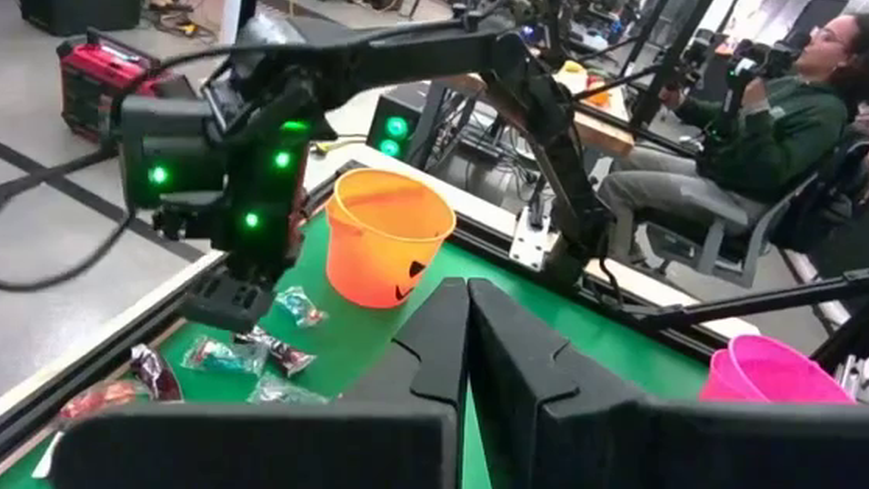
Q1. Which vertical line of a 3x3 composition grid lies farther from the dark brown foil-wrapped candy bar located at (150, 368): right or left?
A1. Right.

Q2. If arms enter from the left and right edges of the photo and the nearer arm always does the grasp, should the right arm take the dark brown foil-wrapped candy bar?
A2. No.

